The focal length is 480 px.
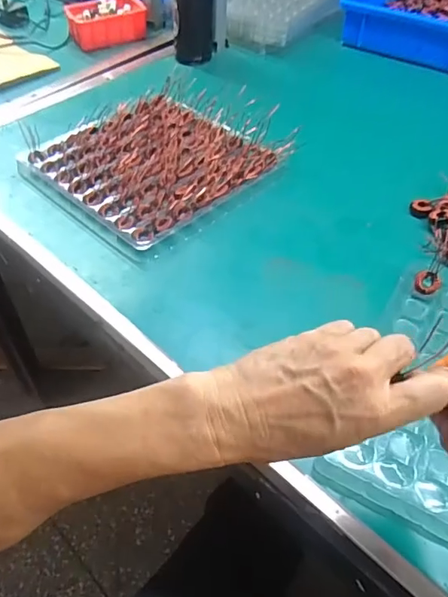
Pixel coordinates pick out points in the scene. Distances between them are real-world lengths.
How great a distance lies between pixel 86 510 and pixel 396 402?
0.978 meters

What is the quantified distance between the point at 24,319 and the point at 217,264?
0.717m

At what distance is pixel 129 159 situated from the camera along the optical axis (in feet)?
2.313

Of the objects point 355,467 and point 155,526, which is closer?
point 355,467

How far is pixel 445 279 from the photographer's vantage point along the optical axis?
0.567 m

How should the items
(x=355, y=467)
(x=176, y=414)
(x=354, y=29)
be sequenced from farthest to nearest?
(x=354, y=29)
(x=355, y=467)
(x=176, y=414)

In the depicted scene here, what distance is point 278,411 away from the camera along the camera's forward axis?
25.9cm

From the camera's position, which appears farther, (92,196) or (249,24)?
(249,24)

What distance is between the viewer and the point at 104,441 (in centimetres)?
25.2

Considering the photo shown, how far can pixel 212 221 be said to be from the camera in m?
0.640

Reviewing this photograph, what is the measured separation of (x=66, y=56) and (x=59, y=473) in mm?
961

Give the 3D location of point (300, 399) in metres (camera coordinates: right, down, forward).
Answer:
(0.040, 0.055, 0.259)

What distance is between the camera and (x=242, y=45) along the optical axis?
3.307 ft

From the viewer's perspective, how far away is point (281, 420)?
25.9 cm

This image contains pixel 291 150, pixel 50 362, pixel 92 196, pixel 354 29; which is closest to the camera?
pixel 92 196

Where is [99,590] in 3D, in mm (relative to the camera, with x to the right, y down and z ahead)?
(-260, 612, 929)

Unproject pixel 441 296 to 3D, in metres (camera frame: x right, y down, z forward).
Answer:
(0.236, 0.000, 0.554)

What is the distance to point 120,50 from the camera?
101.0 cm

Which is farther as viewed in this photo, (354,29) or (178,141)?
(354,29)

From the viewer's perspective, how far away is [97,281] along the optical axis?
55.5cm

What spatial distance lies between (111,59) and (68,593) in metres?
1.088

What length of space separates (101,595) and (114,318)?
2.398 ft

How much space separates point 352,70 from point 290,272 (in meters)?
0.625
